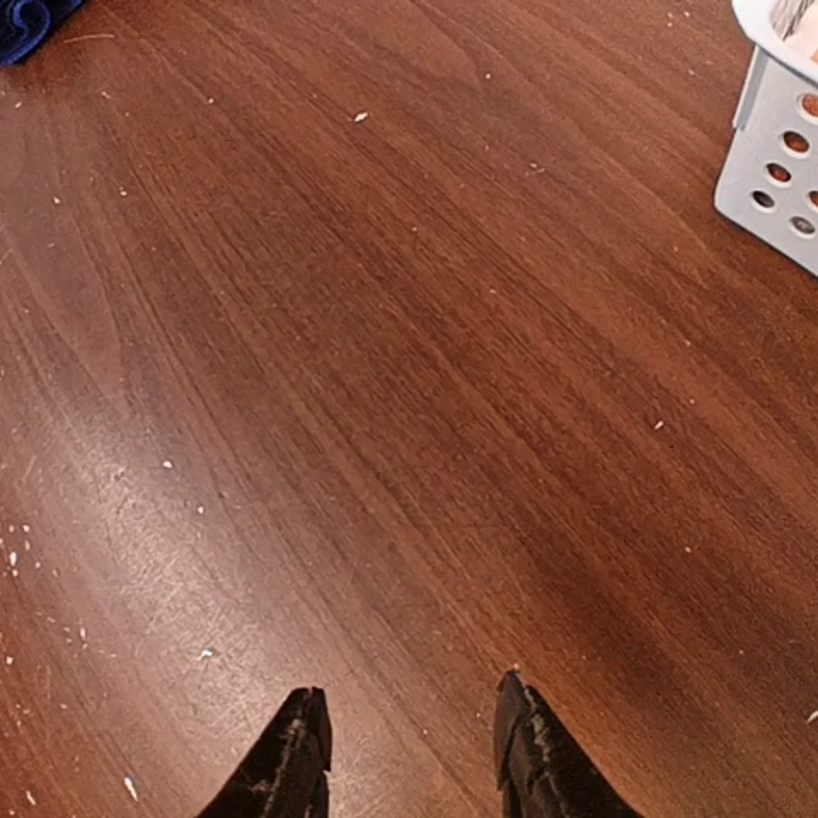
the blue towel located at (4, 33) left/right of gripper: left
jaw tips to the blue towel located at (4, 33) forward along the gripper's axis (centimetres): 28.2
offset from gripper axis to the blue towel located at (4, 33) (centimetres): left: 27.2, up: 21.0
